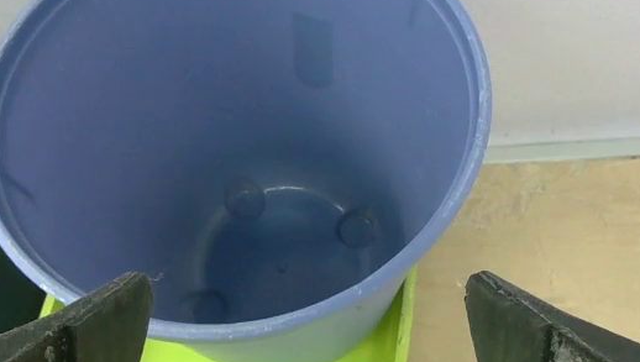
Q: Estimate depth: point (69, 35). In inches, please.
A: approximately 12.0 in
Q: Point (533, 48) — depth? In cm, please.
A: approximately 49.2 cm
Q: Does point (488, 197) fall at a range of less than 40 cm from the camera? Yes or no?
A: no
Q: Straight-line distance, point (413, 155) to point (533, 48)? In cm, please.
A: approximately 20.6 cm
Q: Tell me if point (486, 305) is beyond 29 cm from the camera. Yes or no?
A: no
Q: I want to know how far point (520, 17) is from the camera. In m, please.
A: approximately 0.465 m
